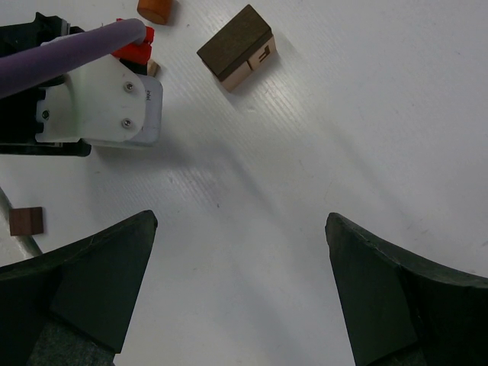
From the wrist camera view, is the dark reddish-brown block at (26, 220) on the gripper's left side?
Yes.
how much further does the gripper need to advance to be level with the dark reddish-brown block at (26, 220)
3.5 inches.
